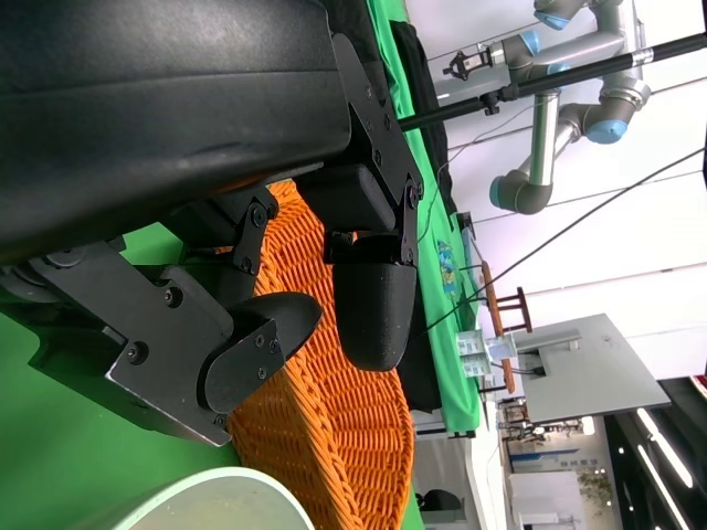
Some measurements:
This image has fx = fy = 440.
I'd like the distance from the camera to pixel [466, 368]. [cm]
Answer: Around 99.5 cm.
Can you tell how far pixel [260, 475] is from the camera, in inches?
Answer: Around 7.6 in.
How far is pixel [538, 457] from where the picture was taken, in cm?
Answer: Around 502.9 cm.
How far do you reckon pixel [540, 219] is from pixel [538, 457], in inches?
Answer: Around 161.5 in.
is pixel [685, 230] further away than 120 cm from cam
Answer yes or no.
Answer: Yes.
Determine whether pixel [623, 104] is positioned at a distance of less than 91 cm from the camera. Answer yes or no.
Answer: No.
